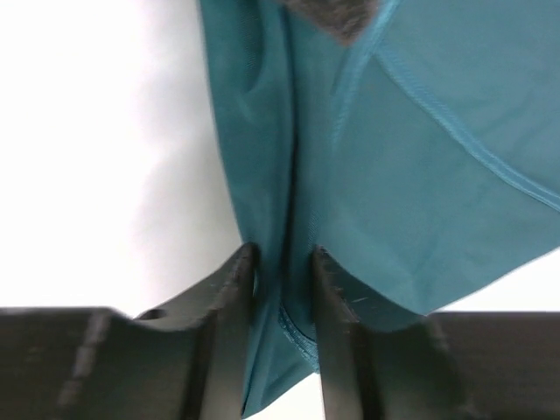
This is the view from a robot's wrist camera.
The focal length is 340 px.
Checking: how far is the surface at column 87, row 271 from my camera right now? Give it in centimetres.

13.8

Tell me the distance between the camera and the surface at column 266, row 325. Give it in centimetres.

13.7

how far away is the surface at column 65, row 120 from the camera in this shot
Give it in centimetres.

12.9

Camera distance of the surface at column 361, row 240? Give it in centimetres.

17.4

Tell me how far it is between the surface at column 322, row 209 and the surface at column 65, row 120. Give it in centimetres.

11.1

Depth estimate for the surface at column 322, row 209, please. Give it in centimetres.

16.1

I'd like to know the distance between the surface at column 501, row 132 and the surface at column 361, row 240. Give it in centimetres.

10.3

